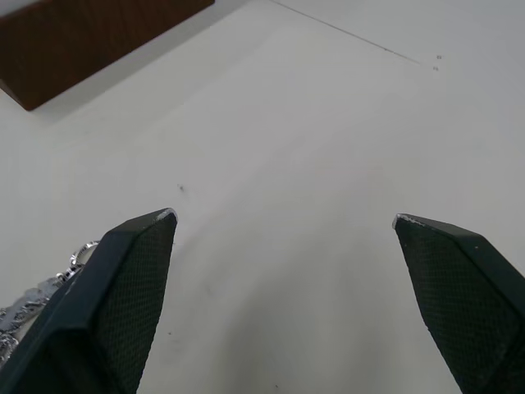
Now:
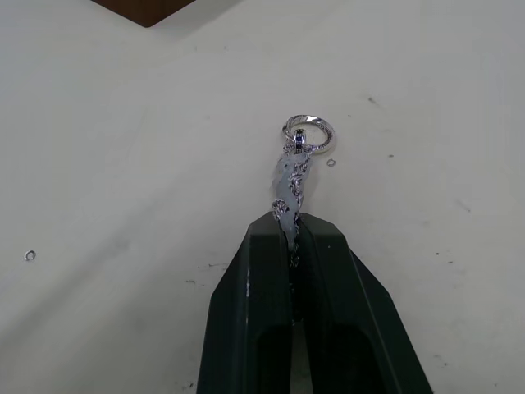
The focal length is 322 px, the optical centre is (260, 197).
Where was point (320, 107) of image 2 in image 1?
[118, 214]
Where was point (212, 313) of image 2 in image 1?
on the gripper
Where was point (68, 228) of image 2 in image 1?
out of view
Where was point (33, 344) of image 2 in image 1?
out of view
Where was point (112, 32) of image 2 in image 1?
out of view
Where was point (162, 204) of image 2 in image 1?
out of view
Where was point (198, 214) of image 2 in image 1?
out of view
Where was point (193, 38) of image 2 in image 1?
[47, 143]
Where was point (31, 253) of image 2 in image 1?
out of view
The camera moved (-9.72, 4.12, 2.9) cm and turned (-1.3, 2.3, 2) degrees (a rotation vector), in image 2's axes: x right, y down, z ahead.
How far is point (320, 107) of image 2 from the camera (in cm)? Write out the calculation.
Same point in image 1: (118, 214)
Lens distortion: small
Without the rotation = (118, 214) rotated by (1.3, -2.3, -2) degrees = (103, 212)
Parallax in x = 103 − 320 = -217 px
Pixels from centre = 103 − 260 = -157 px
Depth = (focal length × move right − pixels from centre × move ahead) ÷ parallax = (322 × (-9.72) − (-157) × 2.9) ÷ (-217) = (-3129.84 − (-455.3)) ÷ (-217) = -2674.54 ÷ (-217) = 12.3 cm
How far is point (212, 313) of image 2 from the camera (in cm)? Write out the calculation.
Same point in image 1: it moves with the camera, so can't triangulate
Depth ≈ 6.9 cm
